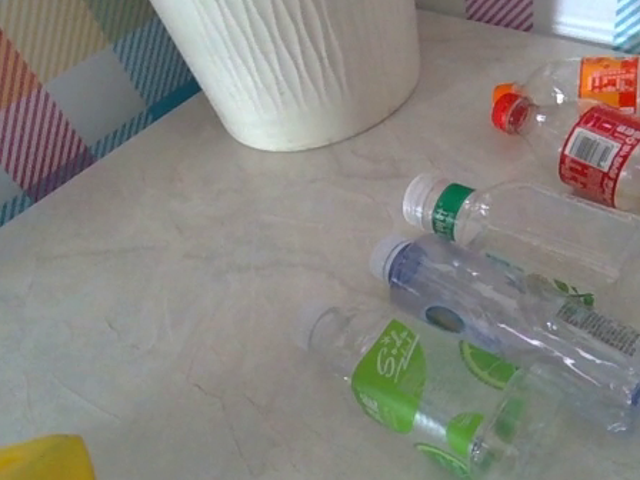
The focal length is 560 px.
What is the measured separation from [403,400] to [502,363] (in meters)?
0.053

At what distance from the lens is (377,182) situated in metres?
0.478

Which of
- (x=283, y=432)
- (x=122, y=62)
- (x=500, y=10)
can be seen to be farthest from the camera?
(x=122, y=62)

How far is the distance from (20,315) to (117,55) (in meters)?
0.333

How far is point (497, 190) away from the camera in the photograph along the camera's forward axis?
0.354 m

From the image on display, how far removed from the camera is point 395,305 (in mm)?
374

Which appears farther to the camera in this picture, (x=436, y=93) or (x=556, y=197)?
(x=436, y=93)

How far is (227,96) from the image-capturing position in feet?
1.702

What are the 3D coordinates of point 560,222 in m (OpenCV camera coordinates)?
(0.142, -0.011, 0.321)

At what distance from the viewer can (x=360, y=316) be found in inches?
12.62

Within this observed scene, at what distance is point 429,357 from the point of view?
11.17 inches

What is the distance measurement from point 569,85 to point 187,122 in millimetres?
404

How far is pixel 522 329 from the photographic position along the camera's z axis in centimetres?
29.4

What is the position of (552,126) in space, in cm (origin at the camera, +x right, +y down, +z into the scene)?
(16.6, -8.1, 39.1)

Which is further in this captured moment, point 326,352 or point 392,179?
point 392,179

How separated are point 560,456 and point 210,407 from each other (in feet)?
0.712

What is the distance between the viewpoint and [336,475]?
12.46 inches

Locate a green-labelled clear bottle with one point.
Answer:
(433, 399)

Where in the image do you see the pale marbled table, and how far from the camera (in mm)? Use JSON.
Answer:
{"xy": [169, 320], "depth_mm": 438}
